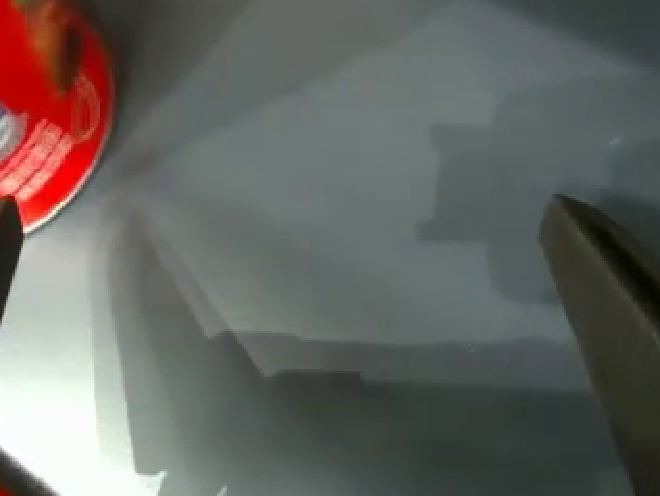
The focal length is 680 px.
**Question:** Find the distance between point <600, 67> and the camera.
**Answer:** 0.150 metres.

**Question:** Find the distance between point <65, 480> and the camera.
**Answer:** 0.141 metres.

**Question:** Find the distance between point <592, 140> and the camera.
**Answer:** 0.147 metres.

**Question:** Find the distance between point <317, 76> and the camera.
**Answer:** 0.153 metres.

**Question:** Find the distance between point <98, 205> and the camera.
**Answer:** 0.150 metres.

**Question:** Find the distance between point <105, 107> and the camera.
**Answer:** 0.151 metres.

